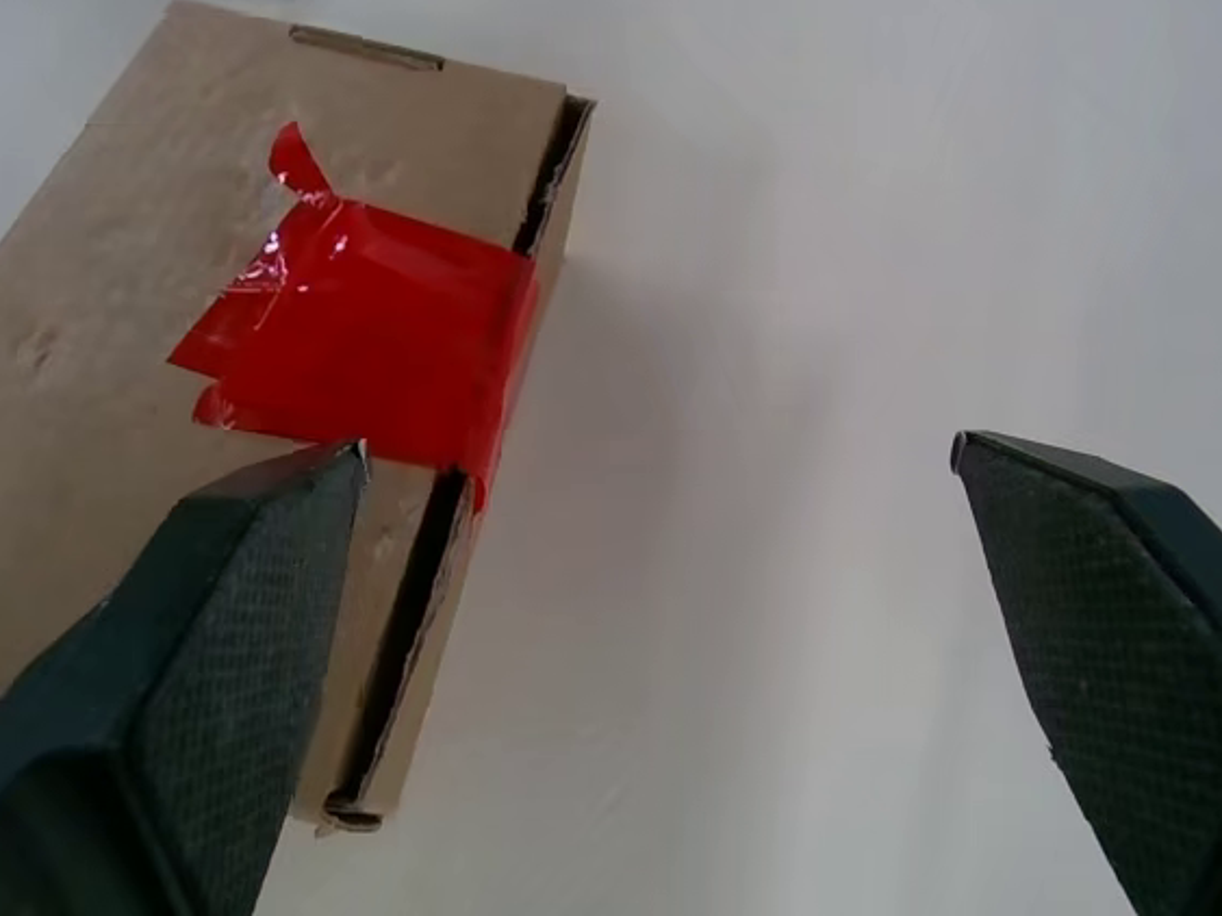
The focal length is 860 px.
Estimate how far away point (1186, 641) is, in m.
0.063
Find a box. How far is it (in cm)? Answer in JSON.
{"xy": [72, 439], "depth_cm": 12.7}
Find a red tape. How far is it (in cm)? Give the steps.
Position in the image: (372, 324)
Edges: (243, 271), (510, 401)
Size in pixels = sqrt((510 - 243)^2 + (401 - 271)^2) = 297 px
True size ≈ 5.0 cm
Distance = focal length * true size / size in pixels = 860 * 5.0 / 297 = 14.5 cm
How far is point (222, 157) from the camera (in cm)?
15.5
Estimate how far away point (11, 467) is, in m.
0.124
